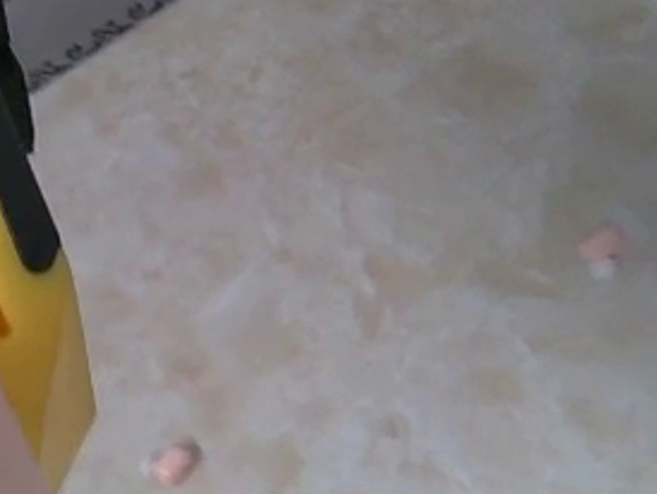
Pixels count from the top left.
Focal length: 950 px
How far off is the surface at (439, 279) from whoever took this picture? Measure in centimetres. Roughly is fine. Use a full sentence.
The surface at (439, 279) is at a depth of 50 cm.
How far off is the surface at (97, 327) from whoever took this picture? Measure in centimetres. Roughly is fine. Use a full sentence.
The surface at (97, 327) is at a depth of 53 cm.
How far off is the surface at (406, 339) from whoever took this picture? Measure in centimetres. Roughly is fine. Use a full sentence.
The surface at (406, 339) is at a depth of 49 cm.
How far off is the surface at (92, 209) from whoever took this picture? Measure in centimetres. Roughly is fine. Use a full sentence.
The surface at (92, 209) is at a depth of 59 cm.
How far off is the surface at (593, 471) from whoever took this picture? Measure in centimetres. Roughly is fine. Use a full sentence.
The surface at (593, 471) is at a depth of 43 cm.
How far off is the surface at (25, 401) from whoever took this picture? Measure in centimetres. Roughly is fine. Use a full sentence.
The surface at (25, 401) is at a depth of 11 cm.
